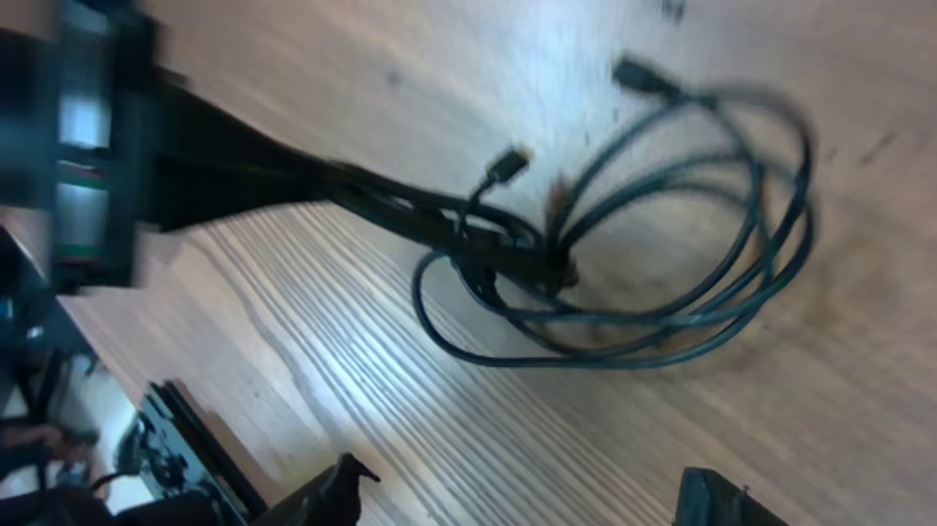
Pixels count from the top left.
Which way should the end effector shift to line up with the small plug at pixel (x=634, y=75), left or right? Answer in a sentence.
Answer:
To line up with the small plug at pixel (x=634, y=75), the gripper must shift right.
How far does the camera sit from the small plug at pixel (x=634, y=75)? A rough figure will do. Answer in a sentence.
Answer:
Along the camera's viewing axis, the small plug at pixel (x=634, y=75) is 12 inches out.
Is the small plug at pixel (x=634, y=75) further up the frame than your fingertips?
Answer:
Yes.
